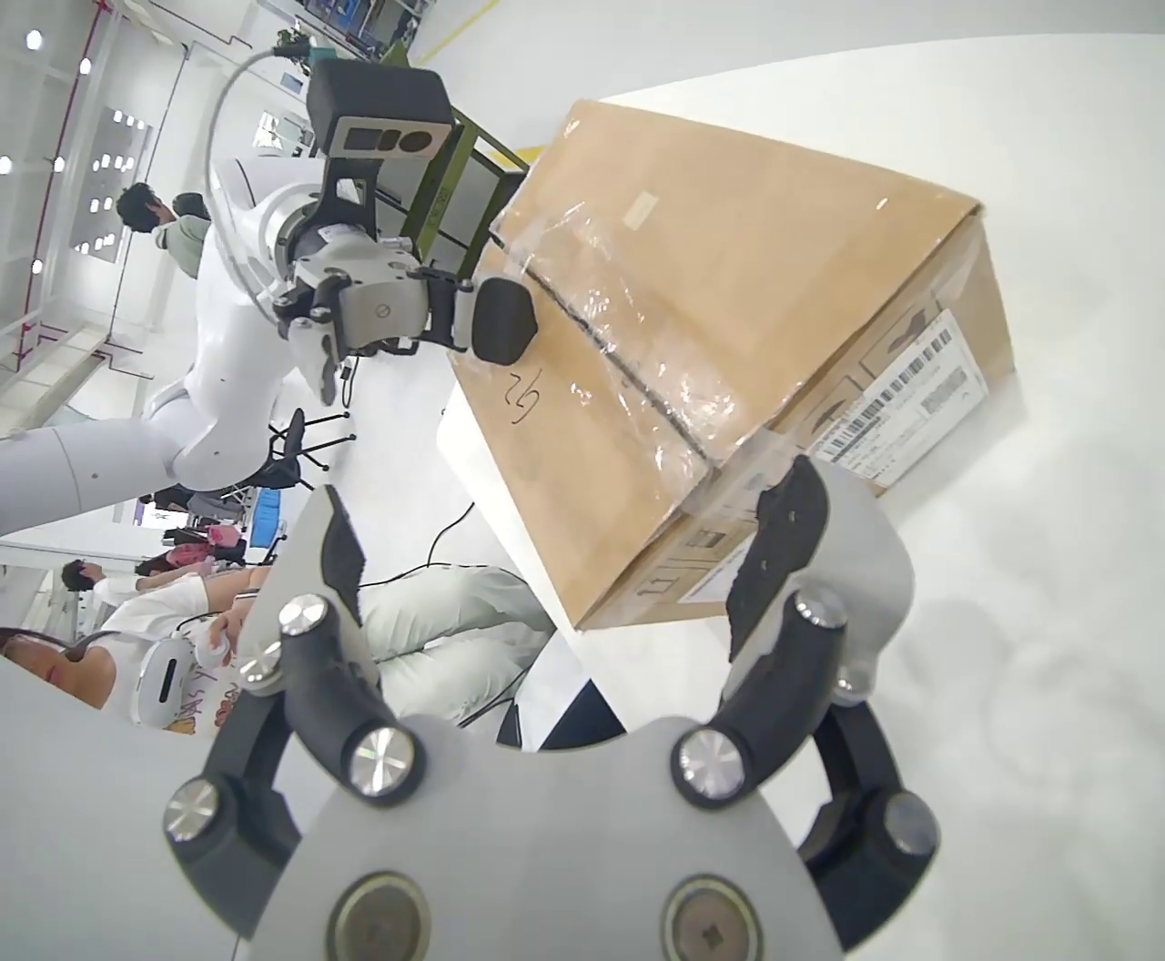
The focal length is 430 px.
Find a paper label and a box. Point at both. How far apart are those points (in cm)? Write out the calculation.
Paper label: at (932, 385), depth ≈ 18.9 cm
Box: at (738, 301), depth ≈ 18.4 cm
Gap across the image ≈ 10.1 cm
Depth gap = 18.9 - 18.4 = 0.5 cm
Straight-line distance = √(gap across the image² + depth gap²) = √(10.1² + 0.5²) = 10.1 cm
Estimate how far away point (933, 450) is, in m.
0.25
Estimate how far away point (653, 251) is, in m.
0.23
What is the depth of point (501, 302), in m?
0.26
